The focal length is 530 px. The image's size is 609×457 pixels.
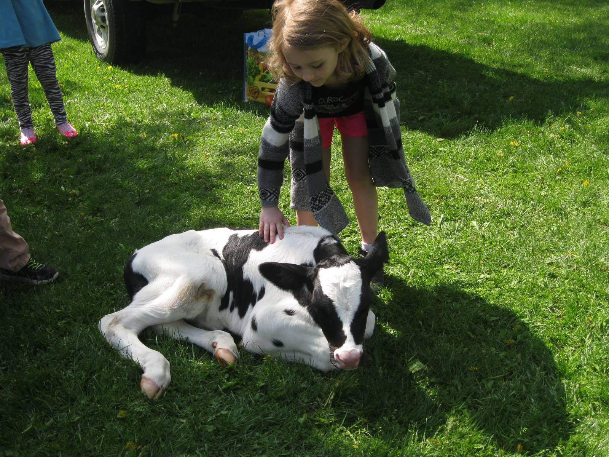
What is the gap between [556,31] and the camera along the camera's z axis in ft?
30.7

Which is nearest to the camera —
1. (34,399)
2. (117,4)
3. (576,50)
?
(34,399)

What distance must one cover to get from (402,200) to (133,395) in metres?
2.81

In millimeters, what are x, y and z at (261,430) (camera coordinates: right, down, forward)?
(-202, 952, 2514)

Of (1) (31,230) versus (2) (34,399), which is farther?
(1) (31,230)

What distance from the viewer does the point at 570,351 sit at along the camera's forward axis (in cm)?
301

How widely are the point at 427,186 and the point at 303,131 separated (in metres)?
1.92

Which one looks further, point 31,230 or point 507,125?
point 507,125

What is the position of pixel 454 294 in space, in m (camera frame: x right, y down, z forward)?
(0.99, 0.44, 3.50)

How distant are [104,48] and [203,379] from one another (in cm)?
648

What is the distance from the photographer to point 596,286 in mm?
3482

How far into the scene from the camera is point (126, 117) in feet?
19.9

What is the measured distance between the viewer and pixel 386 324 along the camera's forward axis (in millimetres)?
3229

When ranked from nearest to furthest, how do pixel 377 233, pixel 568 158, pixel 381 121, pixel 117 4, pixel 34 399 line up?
pixel 34 399 → pixel 381 121 → pixel 377 233 → pixel 568 158 → pixel 117 4

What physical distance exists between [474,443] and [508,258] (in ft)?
5.64

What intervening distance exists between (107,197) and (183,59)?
12.9ft

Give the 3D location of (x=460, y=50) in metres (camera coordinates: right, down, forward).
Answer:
(2.38, -2.71, 8.13)

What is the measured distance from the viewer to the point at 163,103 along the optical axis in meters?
6.38

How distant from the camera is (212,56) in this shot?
796 cm

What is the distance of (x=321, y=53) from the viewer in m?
2.70

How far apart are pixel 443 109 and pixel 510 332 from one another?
365 centimetres

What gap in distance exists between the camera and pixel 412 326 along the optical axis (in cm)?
321

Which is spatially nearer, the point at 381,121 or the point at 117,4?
the point at 381,121
